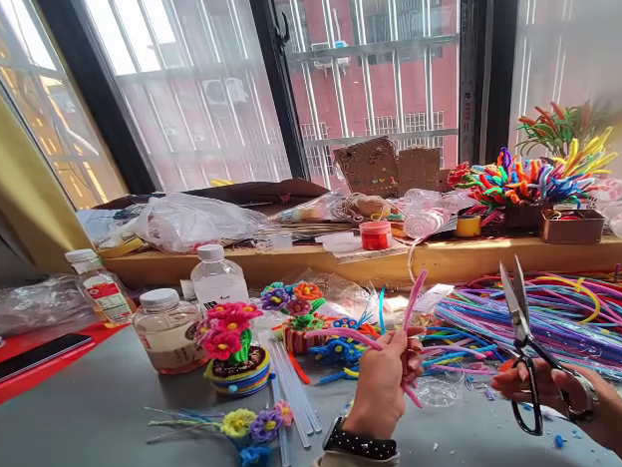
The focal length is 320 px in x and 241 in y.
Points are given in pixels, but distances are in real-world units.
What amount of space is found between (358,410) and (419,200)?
618 mm

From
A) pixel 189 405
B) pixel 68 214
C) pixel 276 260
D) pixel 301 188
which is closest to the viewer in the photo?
pixel 189 405

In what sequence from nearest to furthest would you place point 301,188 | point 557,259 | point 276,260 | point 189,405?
point 189,405, point 557,259, point 276,260, point 301,188

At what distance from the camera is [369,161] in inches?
46.36

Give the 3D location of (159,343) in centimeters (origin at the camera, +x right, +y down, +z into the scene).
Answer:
(-19.0, 19.0, 44.3)

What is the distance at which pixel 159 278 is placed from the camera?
879mm

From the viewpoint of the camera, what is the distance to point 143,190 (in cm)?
157.4

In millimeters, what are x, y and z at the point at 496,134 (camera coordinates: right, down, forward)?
(616, -443, 995)

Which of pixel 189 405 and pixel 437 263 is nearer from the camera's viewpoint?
pixel 189 405

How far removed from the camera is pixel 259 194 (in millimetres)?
1105

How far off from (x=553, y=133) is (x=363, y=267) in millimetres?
754

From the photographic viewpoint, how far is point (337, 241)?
0.65m

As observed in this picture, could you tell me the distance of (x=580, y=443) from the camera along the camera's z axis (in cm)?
23.5

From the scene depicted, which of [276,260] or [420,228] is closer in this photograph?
[420,228]

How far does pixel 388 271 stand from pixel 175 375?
432 mm

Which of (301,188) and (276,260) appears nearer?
(276,260)

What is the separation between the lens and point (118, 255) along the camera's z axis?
869 mm

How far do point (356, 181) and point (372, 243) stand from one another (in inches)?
27.85

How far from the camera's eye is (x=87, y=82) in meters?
1.39

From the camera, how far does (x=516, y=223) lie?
62.7 centimetres

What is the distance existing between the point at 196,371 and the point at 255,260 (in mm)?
291

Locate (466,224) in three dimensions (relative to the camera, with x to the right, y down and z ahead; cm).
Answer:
(33.0, -2.8, 62.3)

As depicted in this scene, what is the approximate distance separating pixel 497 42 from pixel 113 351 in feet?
4.44
